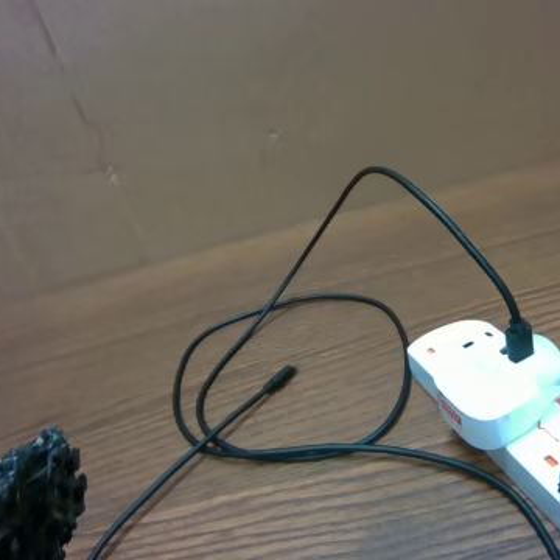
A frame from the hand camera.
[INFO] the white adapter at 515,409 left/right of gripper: Right
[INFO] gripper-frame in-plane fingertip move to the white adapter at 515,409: Right by 9 centimeters, down by 9 centimeters
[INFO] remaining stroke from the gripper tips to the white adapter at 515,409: 13 centimeters
